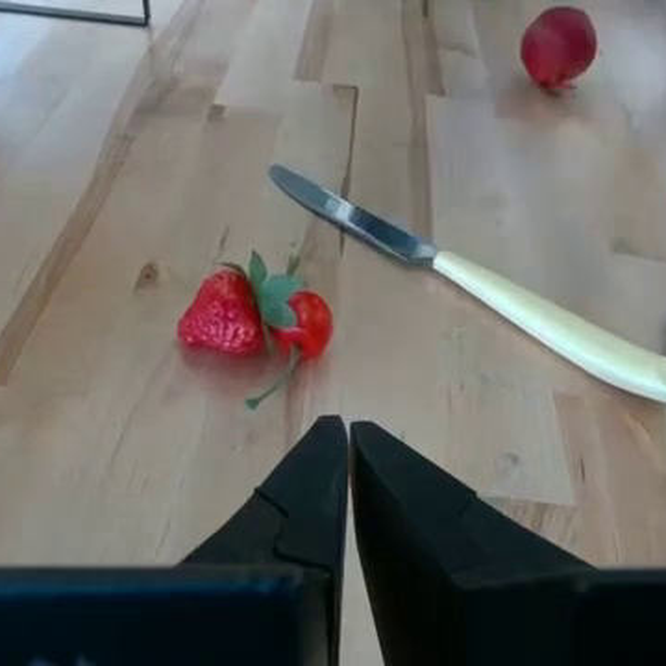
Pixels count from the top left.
Tell me how to nudge the arm so it's aiming right at the small red fruit at pixel (557, 49). (Unit: inches) Roughly is fine.
right 6; up 4
Am I, at my fingertips, closer than 6 in to the red strawberry at pixel (221, 324)? Return a boolean.
true
How far is the knife at pixel (628, 367) in front of your fingers, counting only the direction they point? (Unit: inches) Roughly is fine.
5
